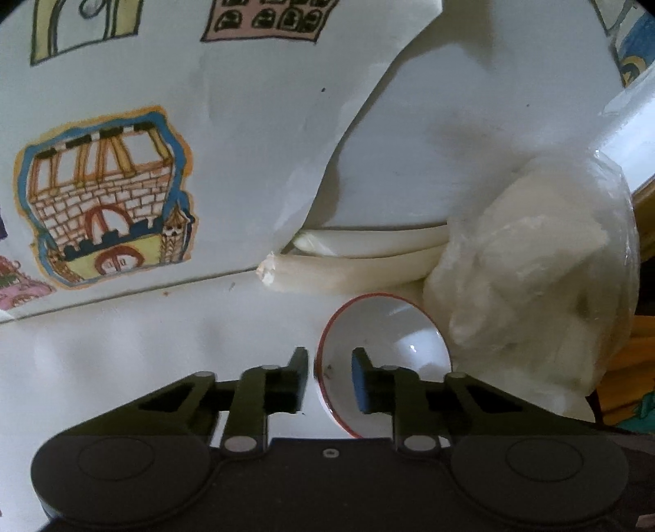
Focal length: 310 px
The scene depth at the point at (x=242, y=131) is 3.9in.
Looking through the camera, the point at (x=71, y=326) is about 5.1in away.
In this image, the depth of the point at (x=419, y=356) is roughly 7.5in.
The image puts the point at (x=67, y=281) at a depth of 4.5in.
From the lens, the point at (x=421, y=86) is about 4.2in away.
